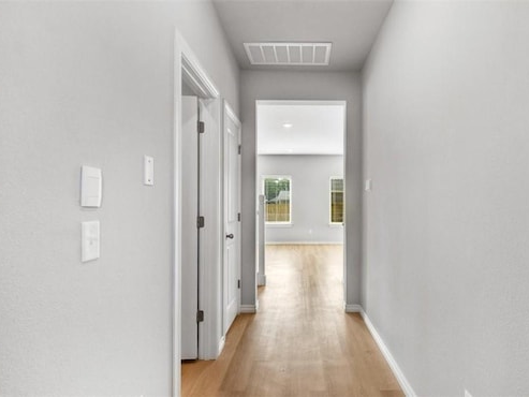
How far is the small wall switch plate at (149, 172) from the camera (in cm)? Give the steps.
Edge pixels: (148, 156), (148, 185)
Real span ≈ 12.0 cm
Span in the image = 185 − 156 = 29 px
Focal length ≈ 360 px
Distance from the camera = focal length × real span / span in the image = 360 × 12.0 / 29 = 149.0 cm
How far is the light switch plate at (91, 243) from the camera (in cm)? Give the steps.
Edge pixels: (90, 221), (90, 261)
Real span ≈ 11.7 cm
Span in the image = 261 − 221 = 40 px
Distance from the camera = focal length × real span / span in the image = 360 × 11.7 / 40 = 105.3 cm
